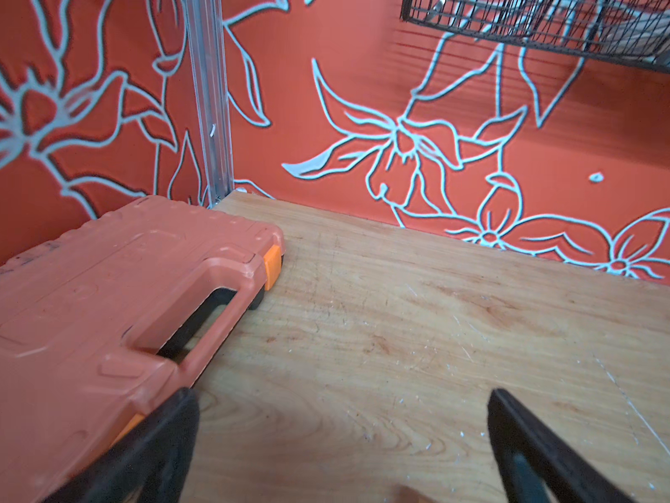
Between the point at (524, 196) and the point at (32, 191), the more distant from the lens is the point at (524, 196).
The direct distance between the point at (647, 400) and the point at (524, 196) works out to 292 millimetres.
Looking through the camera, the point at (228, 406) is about 230 millimetres away.
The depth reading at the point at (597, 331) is 343 millimetres.
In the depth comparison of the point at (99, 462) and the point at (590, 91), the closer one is the point at (99, 462).
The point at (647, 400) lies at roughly 275 millimetres from the camera.
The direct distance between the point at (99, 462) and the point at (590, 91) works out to 570 millimetres.
